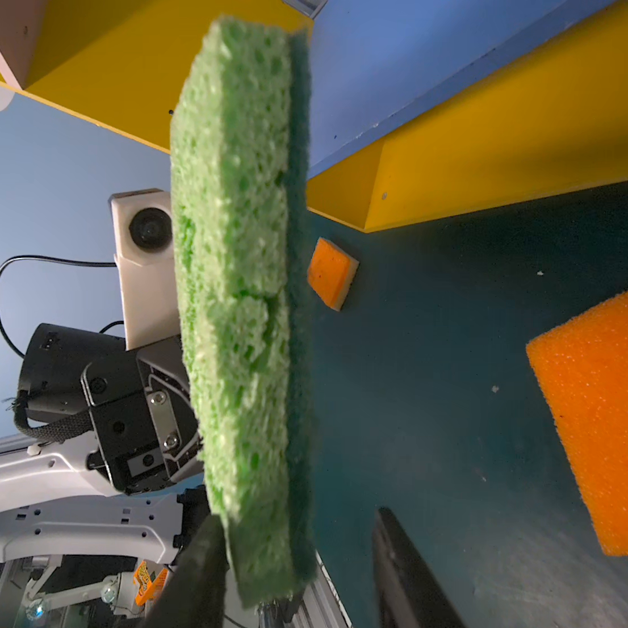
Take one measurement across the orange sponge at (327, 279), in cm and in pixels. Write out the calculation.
Real size ≈ 7.0 cm
Endpoints: (320, 297), (339, 249)
Size in pixels = √((339 - 320)² + (297 - 249)²) = 52 px
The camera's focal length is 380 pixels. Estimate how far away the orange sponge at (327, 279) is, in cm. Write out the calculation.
Distance from the camera = focal length · real size / size in pixels = 380 · 7.0 / 52 = 51.2 cm
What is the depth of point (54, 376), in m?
0.239
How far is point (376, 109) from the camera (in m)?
0.260
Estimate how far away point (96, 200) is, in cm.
67.3
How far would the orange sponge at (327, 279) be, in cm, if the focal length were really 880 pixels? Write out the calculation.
Distance from the camera = focal length · real size / size in pixels = 880 · 7.0 / 52 = 118.5 cm
